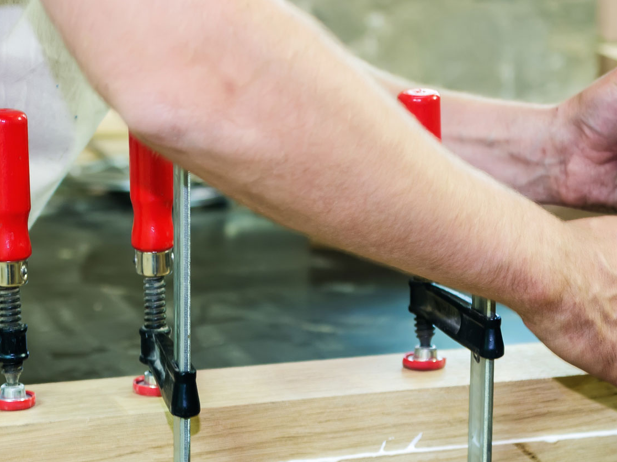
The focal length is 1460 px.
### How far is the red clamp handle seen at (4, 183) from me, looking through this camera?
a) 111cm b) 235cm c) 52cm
a

